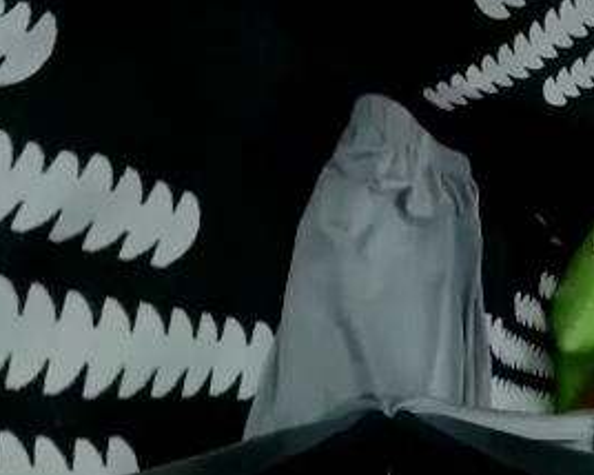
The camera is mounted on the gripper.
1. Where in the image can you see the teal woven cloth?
I don't see a teal woven cloth.
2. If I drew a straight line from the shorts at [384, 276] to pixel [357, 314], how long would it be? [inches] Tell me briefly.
Somewhere around 1.6 in.
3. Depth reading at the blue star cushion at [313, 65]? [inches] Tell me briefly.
I can't find the blue star cushion in this picture.
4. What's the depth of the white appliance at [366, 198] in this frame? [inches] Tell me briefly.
I don't see a white appliance.
